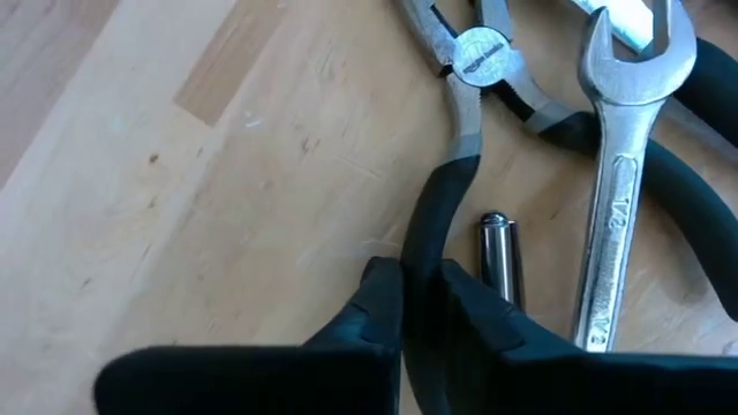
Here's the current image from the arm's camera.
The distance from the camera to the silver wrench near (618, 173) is 0.09 metres.
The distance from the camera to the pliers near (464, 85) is 0.10 metres.
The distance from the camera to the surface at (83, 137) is 0.11 metres.
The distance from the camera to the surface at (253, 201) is 0.11 metres.
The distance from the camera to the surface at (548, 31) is 0.10 metres.
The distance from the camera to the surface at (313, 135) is 0.11 metres.
